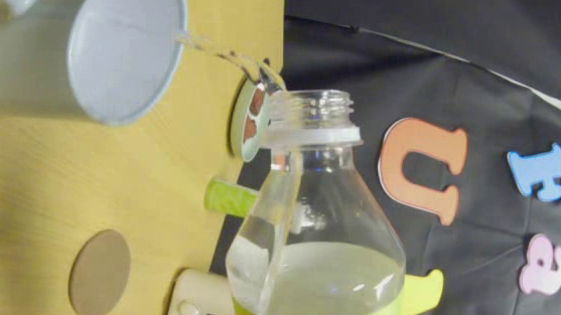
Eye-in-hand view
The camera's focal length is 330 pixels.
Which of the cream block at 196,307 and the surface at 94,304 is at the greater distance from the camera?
The cream block at 196,307

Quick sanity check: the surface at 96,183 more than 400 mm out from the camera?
No

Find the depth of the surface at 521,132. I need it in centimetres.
Around 89.6 cm

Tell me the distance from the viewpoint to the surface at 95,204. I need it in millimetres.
Around 293 mm

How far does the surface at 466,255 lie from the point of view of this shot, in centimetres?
Around 75.3 cm

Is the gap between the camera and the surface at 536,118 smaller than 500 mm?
No

